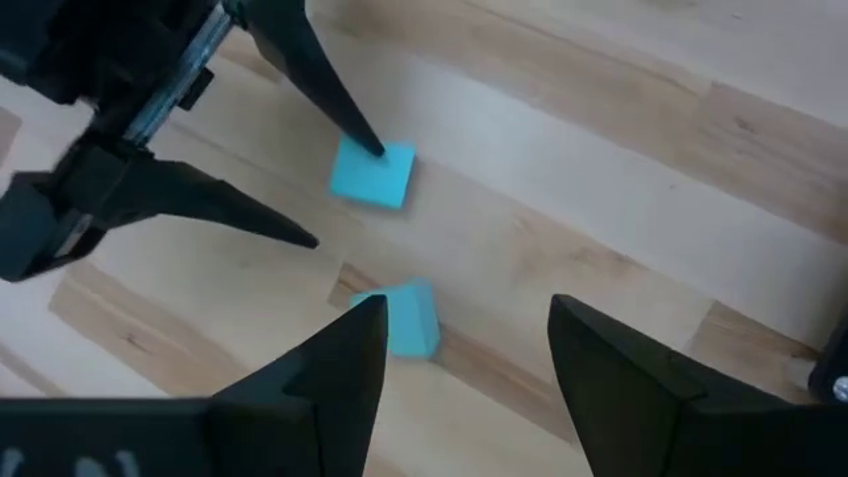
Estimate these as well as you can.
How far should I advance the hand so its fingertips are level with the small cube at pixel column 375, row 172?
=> 10.9cm
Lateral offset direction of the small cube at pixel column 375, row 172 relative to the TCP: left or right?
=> left
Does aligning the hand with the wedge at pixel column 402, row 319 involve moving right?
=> no
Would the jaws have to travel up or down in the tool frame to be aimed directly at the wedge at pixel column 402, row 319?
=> down
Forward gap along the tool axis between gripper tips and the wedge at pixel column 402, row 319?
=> 6.4cm
